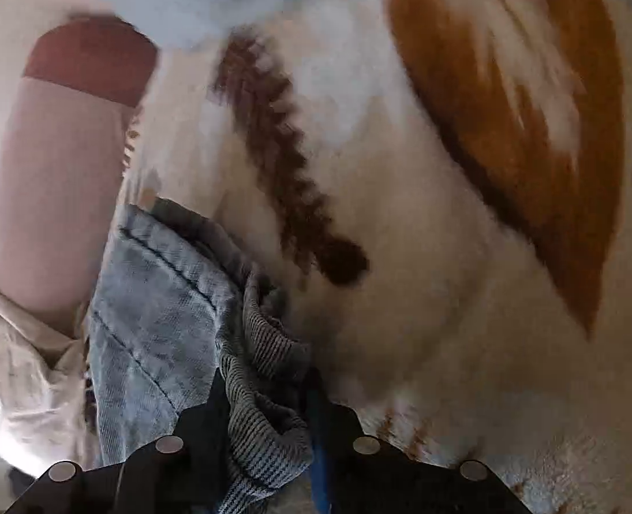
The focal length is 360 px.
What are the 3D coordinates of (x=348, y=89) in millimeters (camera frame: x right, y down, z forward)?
(16, -71, 140)

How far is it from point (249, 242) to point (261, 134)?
0.195 ft

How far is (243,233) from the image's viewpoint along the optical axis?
176 millimetres

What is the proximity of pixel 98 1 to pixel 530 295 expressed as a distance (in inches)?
20.95

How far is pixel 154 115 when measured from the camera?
1.058 ft

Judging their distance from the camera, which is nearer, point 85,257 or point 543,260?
point 543,260

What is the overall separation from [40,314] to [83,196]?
0.201 m

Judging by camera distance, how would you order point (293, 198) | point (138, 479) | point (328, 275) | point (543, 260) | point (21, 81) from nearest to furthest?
point (138, 479), point (543, 260), point (328, 275), point (293, 198), point (21, 81)

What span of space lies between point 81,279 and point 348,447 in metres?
0.488

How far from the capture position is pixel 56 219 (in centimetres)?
38.0

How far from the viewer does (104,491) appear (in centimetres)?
5.4

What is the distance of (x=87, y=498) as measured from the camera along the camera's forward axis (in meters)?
0.051

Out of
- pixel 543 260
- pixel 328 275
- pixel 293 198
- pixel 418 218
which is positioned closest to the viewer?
pixel 543 260

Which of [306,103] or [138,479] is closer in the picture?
[138,479]

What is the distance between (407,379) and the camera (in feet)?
0.328

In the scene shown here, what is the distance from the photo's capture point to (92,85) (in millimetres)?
342

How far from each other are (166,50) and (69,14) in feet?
0.753

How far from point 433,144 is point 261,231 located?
90 millimetres

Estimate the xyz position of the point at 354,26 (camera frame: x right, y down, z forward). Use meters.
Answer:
(0.022, -0.108, 0.141)

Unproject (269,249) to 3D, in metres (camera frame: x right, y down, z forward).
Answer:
(-0.021, -0.003, 0.160)

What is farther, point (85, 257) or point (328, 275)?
point (85, 257)

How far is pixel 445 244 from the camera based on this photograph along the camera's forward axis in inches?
3.96

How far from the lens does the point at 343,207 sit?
133mm
